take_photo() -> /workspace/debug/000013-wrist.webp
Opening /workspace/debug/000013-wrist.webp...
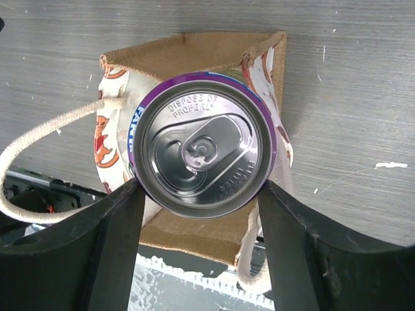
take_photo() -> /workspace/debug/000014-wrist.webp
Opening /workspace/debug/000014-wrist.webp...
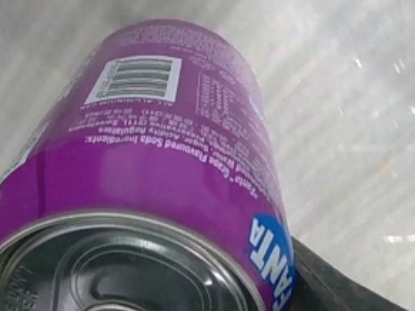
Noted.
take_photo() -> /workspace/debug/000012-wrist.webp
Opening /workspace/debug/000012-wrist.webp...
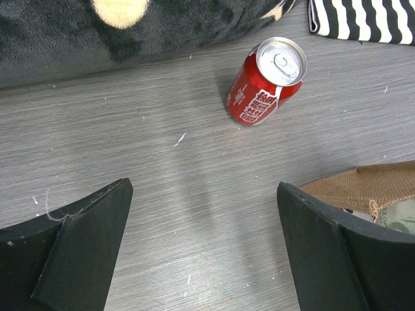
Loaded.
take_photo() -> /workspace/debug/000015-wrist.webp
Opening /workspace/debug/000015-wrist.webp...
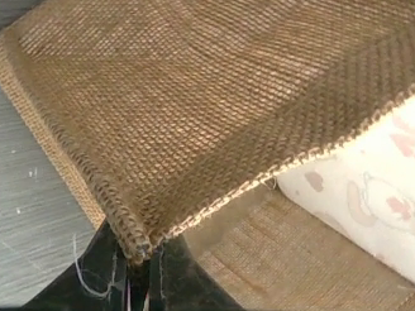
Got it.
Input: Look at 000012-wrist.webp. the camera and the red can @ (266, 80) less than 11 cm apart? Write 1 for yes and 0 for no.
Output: 0
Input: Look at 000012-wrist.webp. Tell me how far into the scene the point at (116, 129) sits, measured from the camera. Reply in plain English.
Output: Looks like 32.9 cm.
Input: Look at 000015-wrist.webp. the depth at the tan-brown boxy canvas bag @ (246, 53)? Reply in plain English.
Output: It's about 17.5 cm away.
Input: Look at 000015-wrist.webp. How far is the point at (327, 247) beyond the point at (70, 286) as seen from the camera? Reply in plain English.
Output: About 20.5 cm.
